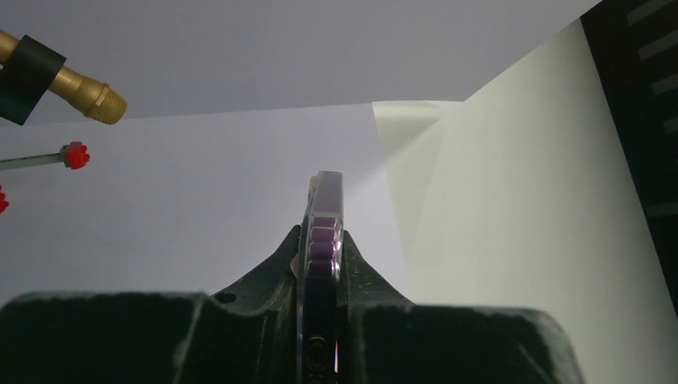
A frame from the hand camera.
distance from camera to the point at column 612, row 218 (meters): 1.308
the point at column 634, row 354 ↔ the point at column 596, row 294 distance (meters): 0.254
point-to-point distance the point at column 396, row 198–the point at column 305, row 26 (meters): 0.543
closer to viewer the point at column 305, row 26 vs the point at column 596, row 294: point at column 305, row 26
